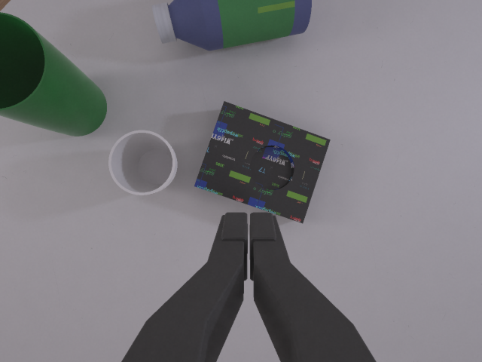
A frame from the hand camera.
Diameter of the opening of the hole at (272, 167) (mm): 41
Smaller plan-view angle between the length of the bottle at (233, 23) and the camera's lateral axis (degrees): 13
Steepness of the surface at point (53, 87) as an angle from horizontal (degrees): 90
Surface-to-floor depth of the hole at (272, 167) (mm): 10
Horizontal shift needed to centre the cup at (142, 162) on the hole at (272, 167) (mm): 110
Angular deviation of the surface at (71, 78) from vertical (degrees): 1
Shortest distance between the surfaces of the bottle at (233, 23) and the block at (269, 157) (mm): 49
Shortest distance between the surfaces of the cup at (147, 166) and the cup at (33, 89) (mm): 39
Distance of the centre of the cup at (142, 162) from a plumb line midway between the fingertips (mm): 85
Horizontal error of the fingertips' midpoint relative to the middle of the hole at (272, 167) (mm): 50
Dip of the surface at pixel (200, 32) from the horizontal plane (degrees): 62
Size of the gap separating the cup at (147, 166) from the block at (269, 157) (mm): 19
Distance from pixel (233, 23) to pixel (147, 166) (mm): 149
